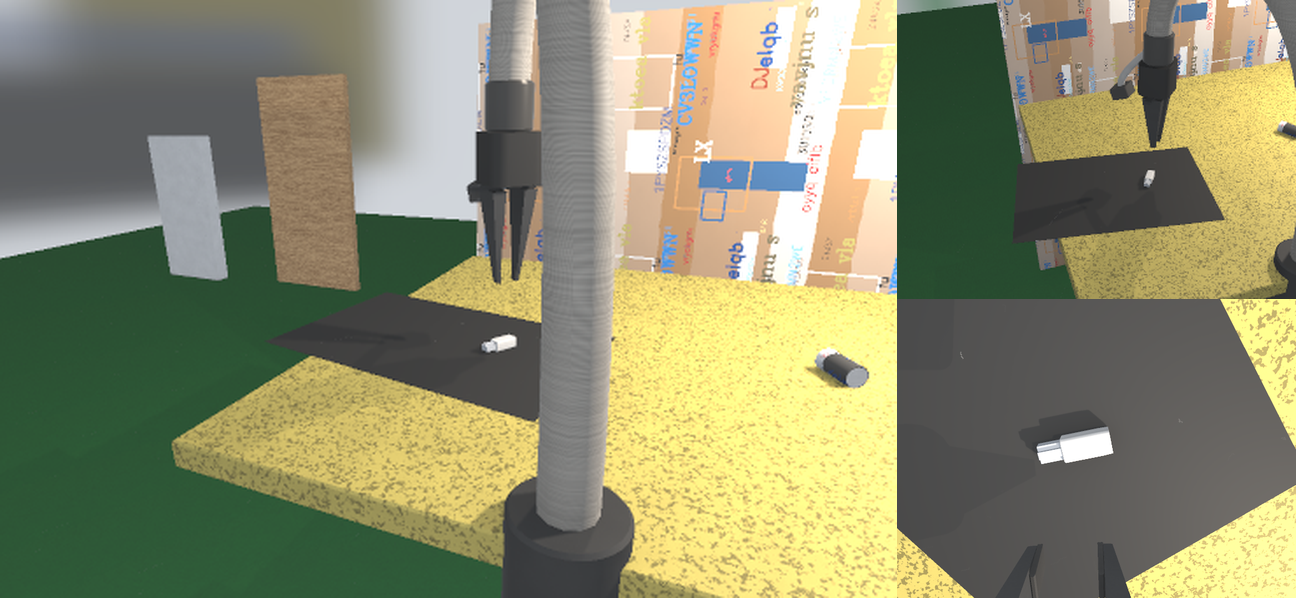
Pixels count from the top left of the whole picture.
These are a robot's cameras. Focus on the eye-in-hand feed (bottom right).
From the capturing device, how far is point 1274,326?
0.168m

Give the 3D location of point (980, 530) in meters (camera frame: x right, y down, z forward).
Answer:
(-0.083, 0.059, 0.206)

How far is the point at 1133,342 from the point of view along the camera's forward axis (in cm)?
16.8

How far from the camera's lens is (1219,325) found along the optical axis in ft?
0.546

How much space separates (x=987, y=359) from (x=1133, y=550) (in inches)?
6.47

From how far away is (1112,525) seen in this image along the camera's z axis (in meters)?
0.208

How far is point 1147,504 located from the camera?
20.3cm

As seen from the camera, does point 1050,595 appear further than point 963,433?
Yes

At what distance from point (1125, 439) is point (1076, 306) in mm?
83

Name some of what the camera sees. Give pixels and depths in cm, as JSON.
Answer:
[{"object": "plug", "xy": [1076, 447], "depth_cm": 17.4}]

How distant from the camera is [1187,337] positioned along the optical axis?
16.8 centimetres

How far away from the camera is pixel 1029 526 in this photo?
0.676 ft

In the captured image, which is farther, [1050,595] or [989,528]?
[1050,595]

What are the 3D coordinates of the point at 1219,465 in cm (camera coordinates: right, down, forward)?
(8.3, 1.2, 19.5)

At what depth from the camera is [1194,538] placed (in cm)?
21.3

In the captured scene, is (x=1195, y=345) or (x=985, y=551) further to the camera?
(x=985, y=551)

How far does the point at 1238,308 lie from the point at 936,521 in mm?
238

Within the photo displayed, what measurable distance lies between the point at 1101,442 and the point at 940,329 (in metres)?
0.112
